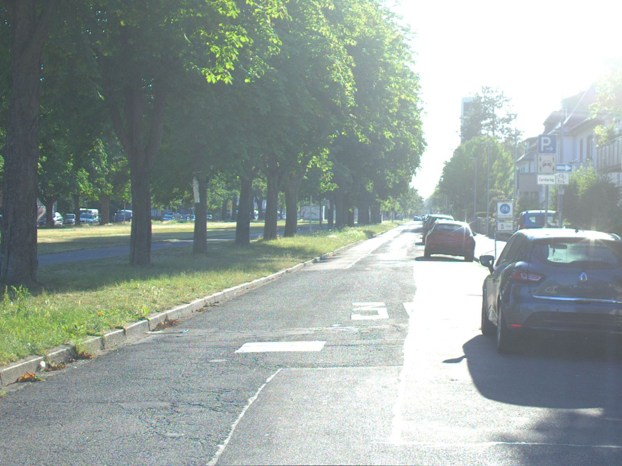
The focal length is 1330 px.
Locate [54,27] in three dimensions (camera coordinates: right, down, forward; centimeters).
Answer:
(-473, -377, 2460)

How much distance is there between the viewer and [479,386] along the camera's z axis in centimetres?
1302

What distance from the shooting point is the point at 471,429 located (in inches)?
405

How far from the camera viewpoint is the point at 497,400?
12.0m

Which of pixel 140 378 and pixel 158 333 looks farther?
pixel 158 333

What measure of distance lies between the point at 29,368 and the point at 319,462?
5543mm

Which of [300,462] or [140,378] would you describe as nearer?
[300,462]

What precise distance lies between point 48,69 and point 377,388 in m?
12.8

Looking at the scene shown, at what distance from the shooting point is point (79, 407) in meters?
11.8

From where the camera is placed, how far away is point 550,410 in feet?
37.8

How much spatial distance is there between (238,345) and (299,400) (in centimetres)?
602

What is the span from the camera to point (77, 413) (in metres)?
11.5

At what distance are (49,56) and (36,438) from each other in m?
14.2

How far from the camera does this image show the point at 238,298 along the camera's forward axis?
88.1 ft

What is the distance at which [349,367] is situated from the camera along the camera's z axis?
14706mm

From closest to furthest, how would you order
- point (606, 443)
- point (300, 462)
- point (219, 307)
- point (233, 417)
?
point (300, 462) < point (606, 443) < point (233, 417) < point (219, 307)

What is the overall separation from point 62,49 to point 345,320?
7.99 metres

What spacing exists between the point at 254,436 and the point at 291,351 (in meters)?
6.67

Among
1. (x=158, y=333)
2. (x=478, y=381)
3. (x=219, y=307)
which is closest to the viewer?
(x=478, y=381)

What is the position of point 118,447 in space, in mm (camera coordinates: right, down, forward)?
(-1402, 1552, 9721)

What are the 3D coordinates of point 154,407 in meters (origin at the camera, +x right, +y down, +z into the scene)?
(-1.40, 1.54, 11.89)

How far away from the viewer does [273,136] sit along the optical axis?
43524mm
